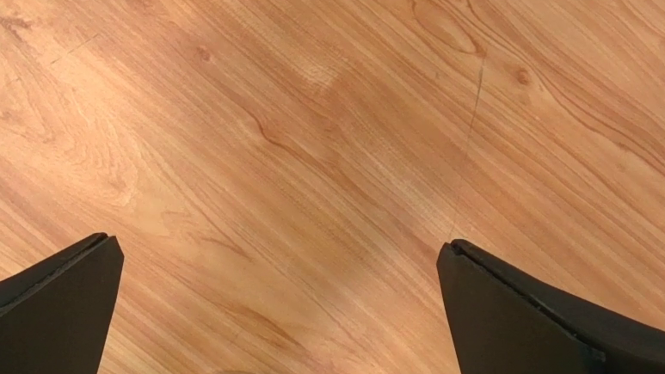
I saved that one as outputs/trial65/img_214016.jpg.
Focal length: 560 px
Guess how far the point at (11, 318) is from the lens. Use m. 0.087
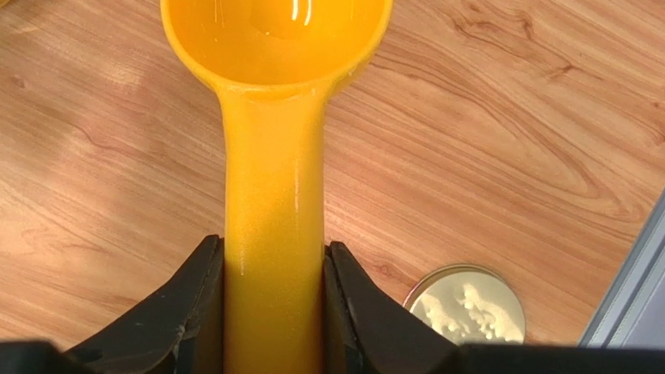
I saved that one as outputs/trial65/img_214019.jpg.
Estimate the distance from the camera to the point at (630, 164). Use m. 0.394
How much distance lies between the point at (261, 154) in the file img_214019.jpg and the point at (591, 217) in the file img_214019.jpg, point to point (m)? 0.335
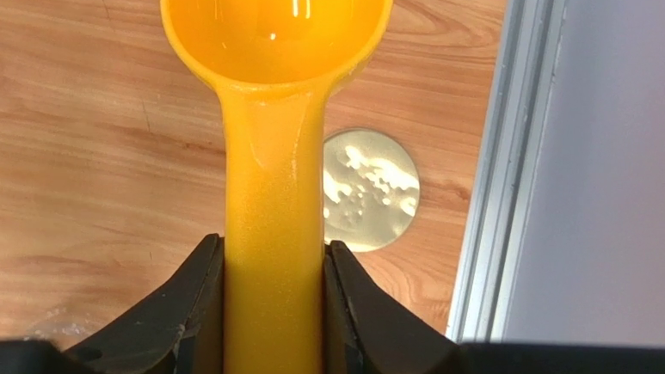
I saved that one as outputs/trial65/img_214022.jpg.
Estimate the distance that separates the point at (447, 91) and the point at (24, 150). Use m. 0.290
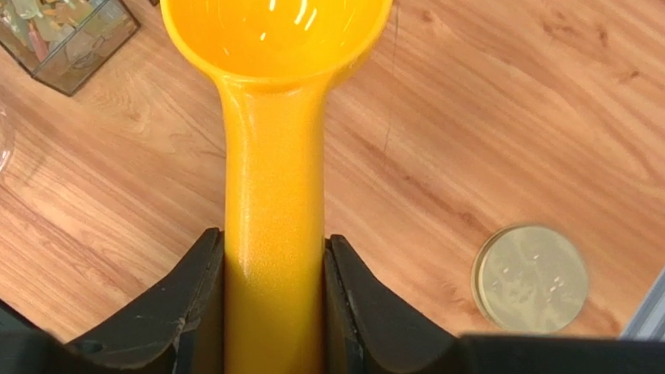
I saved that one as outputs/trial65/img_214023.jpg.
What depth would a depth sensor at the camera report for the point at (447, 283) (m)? 0.435
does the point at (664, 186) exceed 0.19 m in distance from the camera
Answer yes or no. Yes.
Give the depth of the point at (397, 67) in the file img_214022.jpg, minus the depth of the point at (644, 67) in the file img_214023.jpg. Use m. -0.072
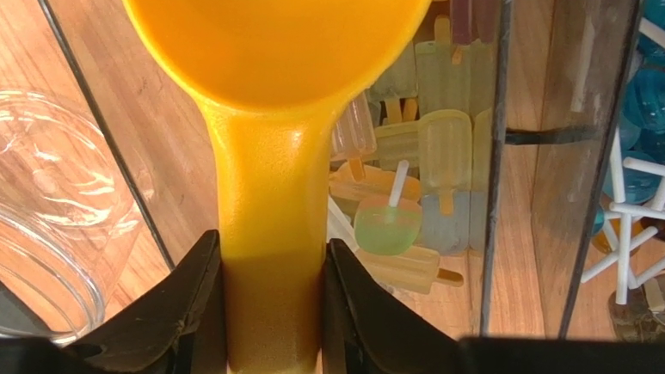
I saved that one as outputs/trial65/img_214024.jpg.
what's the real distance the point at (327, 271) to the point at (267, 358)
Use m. 0.023
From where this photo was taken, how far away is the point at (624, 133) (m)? 0.152
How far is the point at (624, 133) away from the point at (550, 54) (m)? 0.028
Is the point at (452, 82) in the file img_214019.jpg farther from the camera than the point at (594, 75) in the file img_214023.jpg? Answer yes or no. No.
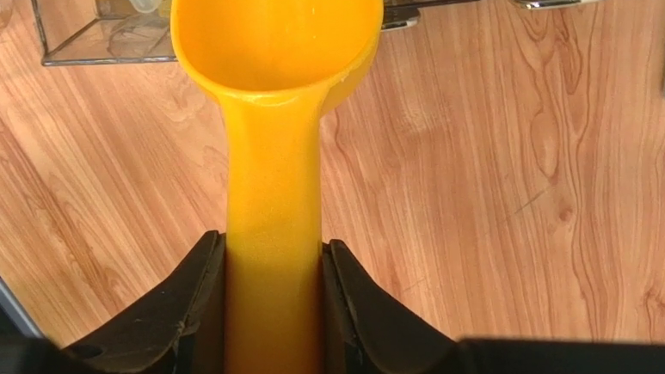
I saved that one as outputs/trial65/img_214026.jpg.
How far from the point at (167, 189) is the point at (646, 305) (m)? 0.331
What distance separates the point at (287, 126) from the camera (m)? 0.113
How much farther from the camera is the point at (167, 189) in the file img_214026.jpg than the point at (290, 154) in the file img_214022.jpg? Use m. 0.212
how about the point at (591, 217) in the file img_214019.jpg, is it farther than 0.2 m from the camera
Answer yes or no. Yes.
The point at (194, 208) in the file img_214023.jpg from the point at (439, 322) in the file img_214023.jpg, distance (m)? 0.206
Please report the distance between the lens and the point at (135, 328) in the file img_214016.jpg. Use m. 0.320
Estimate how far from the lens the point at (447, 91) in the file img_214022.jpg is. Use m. 0.400
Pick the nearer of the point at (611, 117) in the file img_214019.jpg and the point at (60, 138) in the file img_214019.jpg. point at (60, 138) in the file img_214019.jpg
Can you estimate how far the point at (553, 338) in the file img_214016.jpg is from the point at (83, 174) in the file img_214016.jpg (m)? 0.288
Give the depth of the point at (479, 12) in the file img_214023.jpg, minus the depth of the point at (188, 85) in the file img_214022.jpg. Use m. 0.088
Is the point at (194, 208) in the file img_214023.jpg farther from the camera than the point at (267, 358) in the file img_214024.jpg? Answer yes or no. Yes.
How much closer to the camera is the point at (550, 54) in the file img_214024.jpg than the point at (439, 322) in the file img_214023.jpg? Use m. 0.277
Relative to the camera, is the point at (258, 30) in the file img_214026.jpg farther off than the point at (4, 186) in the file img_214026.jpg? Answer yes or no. No.
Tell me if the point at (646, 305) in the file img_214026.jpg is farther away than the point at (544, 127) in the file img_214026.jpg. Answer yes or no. Yes.
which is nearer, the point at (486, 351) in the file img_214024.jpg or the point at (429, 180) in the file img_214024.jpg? point at (486, 351) in the file img_214024.jpg
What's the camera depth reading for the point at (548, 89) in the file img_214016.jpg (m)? 0.331
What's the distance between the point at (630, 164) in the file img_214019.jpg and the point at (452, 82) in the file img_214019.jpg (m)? 0.137
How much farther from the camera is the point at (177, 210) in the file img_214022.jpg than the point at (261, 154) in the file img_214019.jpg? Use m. 0.247
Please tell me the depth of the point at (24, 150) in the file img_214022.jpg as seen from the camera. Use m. 0.345
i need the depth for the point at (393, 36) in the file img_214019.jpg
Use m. 0.358
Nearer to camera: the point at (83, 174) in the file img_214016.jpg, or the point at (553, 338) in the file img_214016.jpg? point at (553, 338) in the file img_214016.jpg
